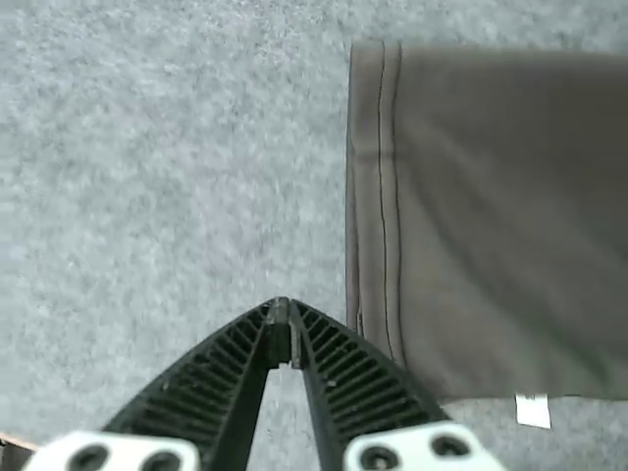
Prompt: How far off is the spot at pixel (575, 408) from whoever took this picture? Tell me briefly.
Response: Close to 22.3 cm.

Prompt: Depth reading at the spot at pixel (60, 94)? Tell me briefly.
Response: Approximately 19.4 cm.

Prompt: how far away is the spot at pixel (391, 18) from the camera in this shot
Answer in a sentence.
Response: That's 17.5 cm.

